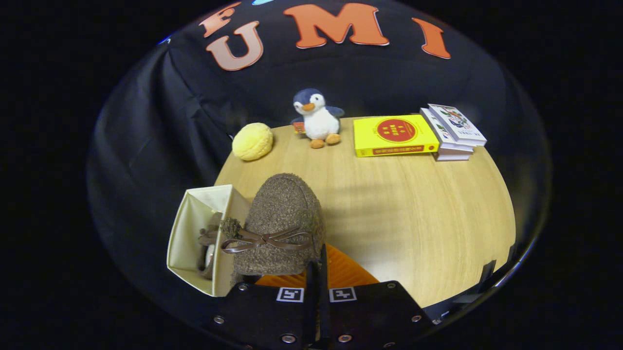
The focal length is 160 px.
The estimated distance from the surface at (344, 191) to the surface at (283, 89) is 57.8 cm.
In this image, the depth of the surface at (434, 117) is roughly 41.6 cm.
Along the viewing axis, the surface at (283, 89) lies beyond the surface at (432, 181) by 23.1 cm.
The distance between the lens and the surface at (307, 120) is 47.4 cm.
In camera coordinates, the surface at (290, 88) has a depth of 58.0 cm.
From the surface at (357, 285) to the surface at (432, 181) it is 41.3 cm.
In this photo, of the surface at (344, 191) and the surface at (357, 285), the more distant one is the surface at (344, 191).
